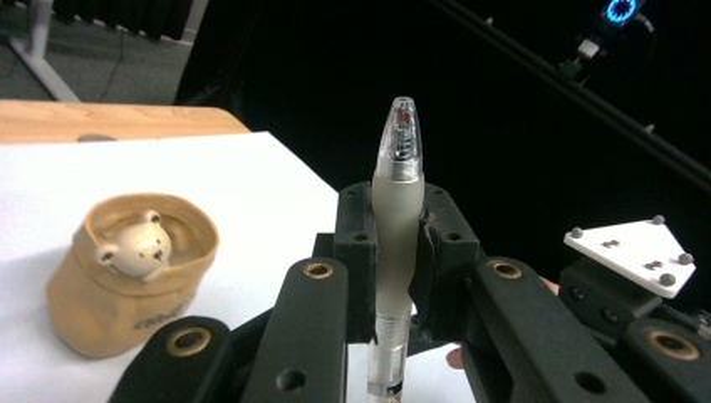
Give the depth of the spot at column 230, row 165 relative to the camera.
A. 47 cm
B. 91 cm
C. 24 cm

A.

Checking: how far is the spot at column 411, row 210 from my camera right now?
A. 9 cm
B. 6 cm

A.

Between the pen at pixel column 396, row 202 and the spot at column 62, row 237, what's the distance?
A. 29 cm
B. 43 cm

A.

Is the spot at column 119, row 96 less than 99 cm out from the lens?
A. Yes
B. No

B.

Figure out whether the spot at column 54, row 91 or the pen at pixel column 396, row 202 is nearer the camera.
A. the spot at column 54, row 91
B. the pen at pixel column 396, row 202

B.

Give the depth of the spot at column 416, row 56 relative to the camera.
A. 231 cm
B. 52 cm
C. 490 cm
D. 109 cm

D.

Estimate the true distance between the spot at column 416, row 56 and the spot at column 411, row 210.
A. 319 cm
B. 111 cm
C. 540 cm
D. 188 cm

B.

